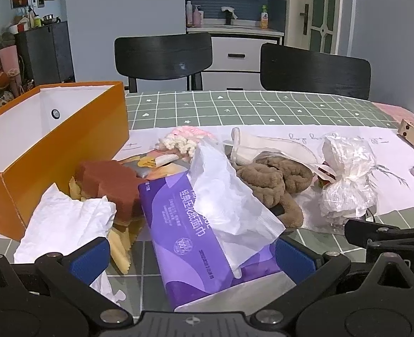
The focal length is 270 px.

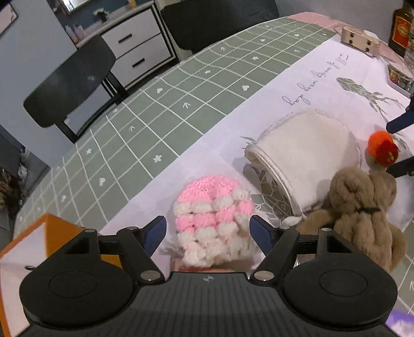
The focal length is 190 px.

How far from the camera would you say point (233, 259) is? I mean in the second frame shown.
16 centimetres
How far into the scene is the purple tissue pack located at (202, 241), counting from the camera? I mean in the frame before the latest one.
22 centimetres
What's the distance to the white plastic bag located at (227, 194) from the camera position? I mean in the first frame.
25 centimetres
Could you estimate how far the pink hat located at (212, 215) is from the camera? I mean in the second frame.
18 centimetres
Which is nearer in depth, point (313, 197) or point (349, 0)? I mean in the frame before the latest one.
Point (313, 197)
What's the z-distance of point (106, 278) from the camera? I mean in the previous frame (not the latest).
26 centimetres
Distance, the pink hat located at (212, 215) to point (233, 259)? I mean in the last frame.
5 centimetres
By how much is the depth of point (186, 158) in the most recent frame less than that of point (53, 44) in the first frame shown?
250 centimetres
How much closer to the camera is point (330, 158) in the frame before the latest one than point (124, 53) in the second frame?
104 centimetres
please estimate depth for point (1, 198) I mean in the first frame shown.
23 centimetres
